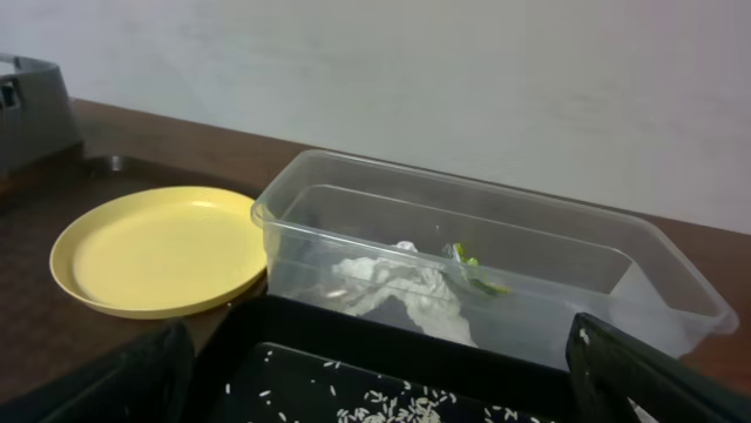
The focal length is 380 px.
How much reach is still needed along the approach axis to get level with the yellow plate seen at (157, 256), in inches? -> Approximately 8.8 in.
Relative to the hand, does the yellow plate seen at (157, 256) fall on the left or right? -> Left.
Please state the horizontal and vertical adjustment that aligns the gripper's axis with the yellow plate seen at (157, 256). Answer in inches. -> Left: 7.8 in, down: 4.4 in.
